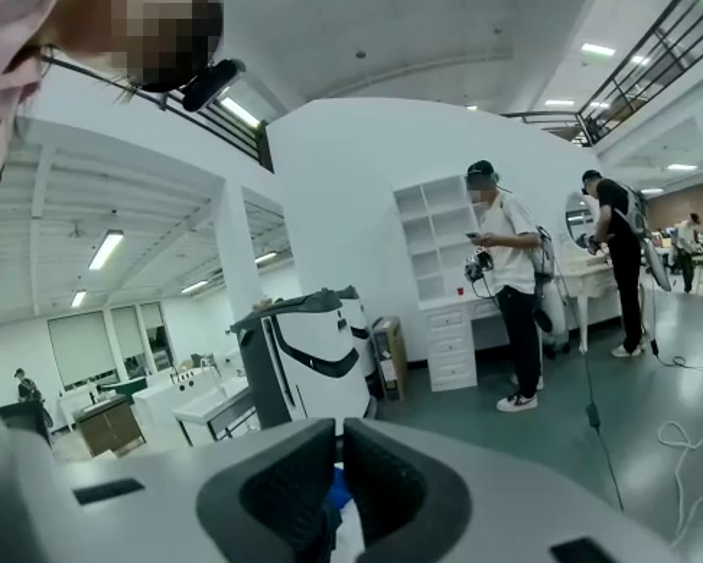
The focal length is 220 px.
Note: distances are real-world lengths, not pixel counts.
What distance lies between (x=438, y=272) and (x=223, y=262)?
2.017m

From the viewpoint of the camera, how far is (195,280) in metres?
4.471

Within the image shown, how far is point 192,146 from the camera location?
4.911 ft

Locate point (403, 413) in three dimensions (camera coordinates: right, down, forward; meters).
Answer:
(0.423, 1.016, 1.495)

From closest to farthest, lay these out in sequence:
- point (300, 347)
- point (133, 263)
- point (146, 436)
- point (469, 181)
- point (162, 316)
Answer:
1. point (300, 347)
2. point (469, 181)
3. point (146, 436)
4. point (133, 263)
5. point (162, 316)

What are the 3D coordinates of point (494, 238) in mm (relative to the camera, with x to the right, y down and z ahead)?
(797, -254, 1124)

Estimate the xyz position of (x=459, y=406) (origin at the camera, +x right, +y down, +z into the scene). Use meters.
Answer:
(0.841, 0.918, 1.406)

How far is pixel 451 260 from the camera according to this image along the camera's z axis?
205.6cm

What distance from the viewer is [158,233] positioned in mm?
2493

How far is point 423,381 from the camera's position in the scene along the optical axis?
76.14 inches

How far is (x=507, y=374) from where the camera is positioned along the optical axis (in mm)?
1619

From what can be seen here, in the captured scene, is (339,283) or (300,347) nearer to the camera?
(300,347)

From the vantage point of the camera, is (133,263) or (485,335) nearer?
(485,335)

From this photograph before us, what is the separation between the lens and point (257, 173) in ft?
7.721

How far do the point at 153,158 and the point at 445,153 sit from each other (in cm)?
264.7

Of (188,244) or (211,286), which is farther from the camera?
(211,286)

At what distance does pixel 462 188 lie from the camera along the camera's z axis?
6.427 ft

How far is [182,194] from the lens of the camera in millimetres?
2036

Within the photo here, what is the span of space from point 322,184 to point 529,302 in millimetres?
2371

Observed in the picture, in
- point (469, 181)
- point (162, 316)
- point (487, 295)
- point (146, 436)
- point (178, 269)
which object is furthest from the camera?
point (162, 316)

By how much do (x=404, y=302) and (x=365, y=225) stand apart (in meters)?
0.935

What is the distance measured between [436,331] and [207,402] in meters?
1.889

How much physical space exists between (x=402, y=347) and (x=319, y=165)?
2312 mm
